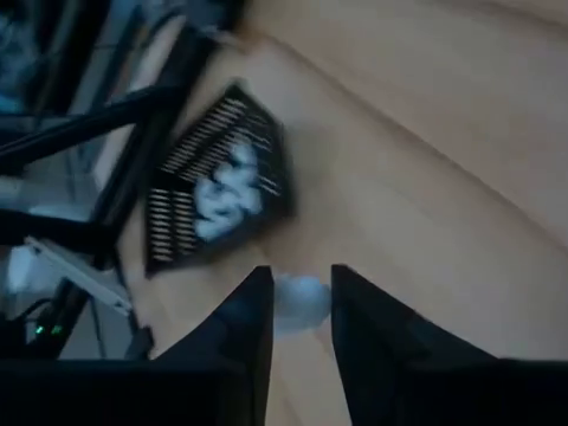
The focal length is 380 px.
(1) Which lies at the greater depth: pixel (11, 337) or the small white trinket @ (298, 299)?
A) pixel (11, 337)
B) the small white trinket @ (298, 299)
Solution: A)
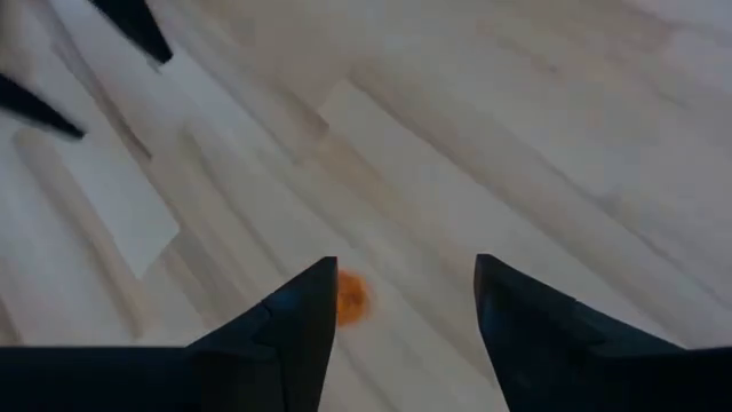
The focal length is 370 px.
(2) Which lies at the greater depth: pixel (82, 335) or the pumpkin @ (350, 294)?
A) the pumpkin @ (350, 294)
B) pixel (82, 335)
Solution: B)
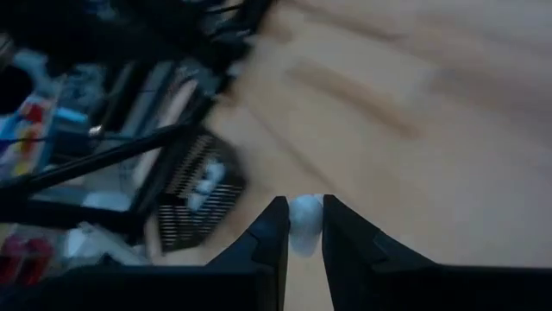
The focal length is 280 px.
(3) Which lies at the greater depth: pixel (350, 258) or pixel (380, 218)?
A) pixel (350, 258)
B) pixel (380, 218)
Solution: B)
